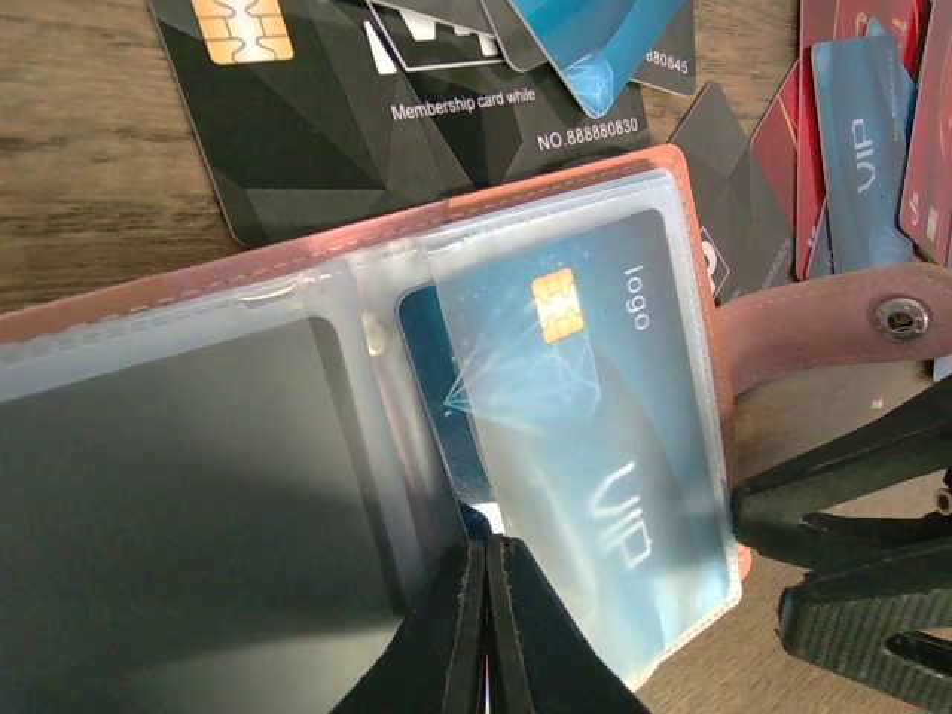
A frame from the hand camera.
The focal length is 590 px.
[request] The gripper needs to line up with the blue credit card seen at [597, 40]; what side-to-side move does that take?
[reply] right 2.0 cm
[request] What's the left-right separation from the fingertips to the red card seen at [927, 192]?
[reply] right 15.3 cm
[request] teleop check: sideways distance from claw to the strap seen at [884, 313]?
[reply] right 7.6 cm
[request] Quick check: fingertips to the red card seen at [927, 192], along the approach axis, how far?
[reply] around 13.3 cm
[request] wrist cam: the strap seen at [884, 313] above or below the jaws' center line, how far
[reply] up 3.4 cm
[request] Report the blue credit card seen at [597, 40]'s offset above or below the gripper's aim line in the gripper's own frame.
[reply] up 8.0 cm
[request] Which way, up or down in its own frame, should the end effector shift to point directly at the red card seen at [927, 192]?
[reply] up
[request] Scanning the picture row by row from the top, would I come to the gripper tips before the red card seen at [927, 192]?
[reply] no
